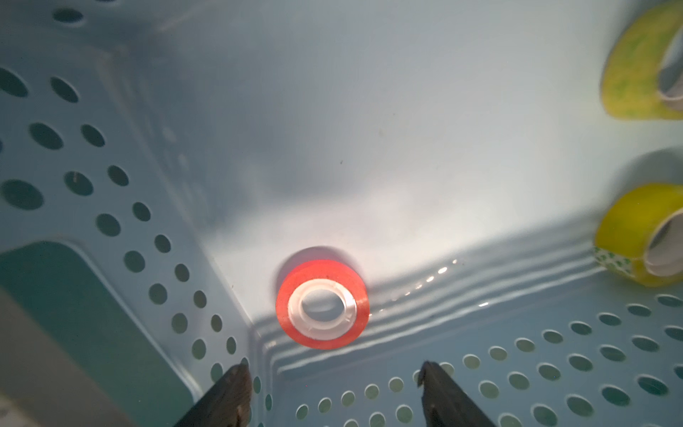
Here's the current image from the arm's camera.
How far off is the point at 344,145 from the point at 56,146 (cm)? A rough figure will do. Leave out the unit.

10

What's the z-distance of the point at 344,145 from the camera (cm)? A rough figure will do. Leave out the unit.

11

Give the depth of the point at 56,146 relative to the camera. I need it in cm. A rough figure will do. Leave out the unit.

8

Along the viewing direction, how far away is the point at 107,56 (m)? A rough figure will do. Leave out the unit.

0.10

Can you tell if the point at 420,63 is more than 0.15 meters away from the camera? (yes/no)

no

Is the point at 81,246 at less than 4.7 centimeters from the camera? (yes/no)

no

